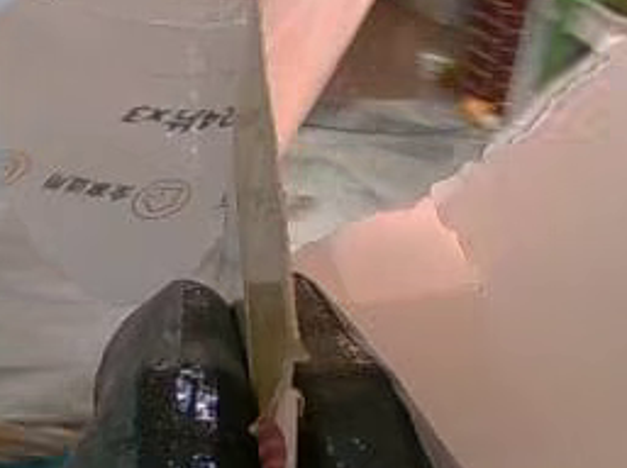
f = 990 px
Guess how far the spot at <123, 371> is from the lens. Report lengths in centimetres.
7.3 cm
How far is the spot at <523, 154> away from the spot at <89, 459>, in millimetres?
88 mm
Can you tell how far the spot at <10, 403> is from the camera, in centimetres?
27.2 cm
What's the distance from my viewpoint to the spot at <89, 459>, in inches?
2.6 in
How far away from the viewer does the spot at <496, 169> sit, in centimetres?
13.9 cm
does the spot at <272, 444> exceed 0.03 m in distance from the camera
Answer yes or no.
yes
